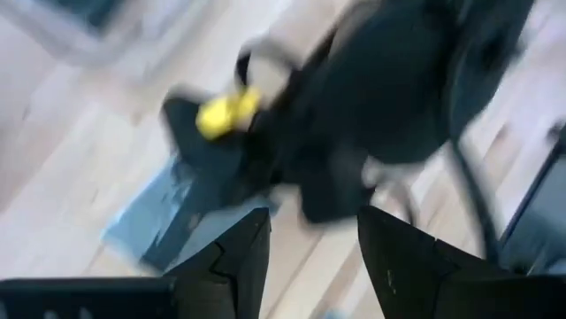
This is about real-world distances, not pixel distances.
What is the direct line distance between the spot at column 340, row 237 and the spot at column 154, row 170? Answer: The spot at column 154, row 170 lies at a distance from the spot at column 340, row 237 of about 223 mm.
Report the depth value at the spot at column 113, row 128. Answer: The spot at column 113, row 128 appears at a camera distance of 288 mm.
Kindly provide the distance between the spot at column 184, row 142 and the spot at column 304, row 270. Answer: The segment joining the spot at column 184, row 142 and the spot at column 304, row 270 has a length of 237 mm.
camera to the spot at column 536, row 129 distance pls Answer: The estimated depth of the spot at column 536, row 129 from the camera is 412 mm.
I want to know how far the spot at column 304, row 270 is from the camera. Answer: In camera coordinates, the spot at column 304, row 270 has a depth of 333 mm.
